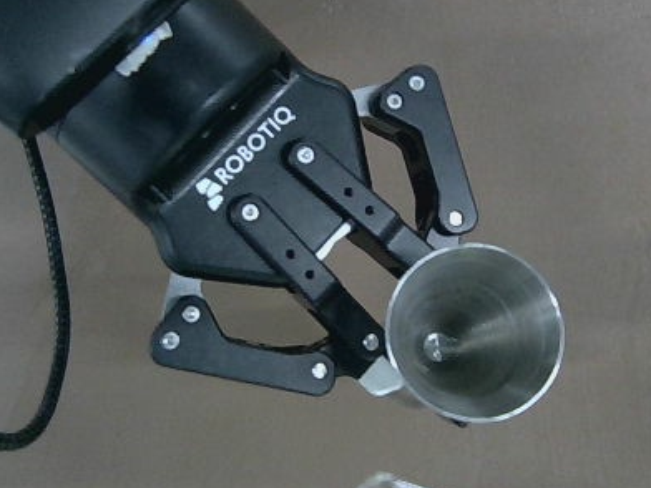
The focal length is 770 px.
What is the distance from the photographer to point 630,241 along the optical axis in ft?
1.35

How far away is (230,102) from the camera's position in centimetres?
22.9

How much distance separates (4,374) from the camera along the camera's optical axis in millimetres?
449

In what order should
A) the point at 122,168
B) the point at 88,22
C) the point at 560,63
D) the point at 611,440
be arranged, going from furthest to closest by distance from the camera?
the point at 560,63 > the point at 611,440 > the point at 122,168 > the point at 88,22

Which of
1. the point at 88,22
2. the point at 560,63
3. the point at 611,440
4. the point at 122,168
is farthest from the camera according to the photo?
the point at 560,63

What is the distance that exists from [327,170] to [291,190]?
0.044 ft

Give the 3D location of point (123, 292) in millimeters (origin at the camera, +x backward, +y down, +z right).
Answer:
(-455, 29, -119)

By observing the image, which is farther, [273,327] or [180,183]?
[273,327]

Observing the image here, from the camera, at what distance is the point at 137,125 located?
0.23 meters

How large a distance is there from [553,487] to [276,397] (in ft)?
0.49

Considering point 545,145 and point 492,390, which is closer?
point 492,390

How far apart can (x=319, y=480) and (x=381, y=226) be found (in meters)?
0.20

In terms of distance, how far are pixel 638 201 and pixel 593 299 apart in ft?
0.21

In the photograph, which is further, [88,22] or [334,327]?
[334,327]

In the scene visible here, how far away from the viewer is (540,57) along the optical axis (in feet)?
1.52

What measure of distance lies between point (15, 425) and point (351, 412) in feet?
0.62

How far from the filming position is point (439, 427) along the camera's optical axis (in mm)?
395

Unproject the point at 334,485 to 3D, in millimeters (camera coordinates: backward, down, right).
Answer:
(-394, 123, 5)

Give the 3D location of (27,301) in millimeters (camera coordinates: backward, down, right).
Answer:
(-464, 34, -178)

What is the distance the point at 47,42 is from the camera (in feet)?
0.53

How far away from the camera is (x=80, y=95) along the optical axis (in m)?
0.18

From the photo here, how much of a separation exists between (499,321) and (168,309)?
10.0cm

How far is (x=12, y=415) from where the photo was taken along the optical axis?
439mm
